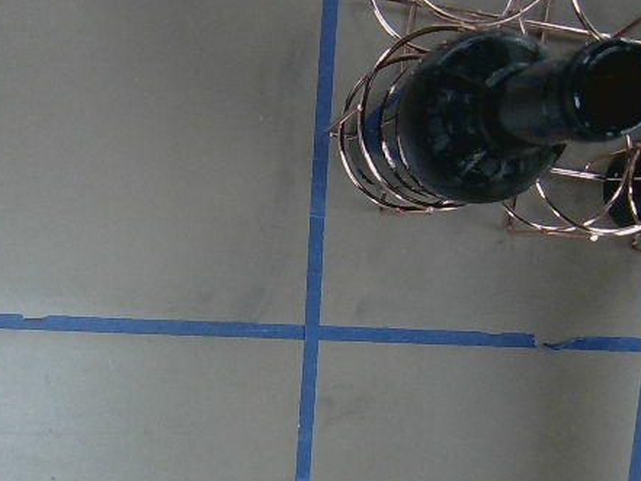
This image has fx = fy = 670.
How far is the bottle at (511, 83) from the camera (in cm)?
26.9
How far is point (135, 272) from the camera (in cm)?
43.6
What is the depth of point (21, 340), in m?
0.438
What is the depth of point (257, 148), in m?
0.430
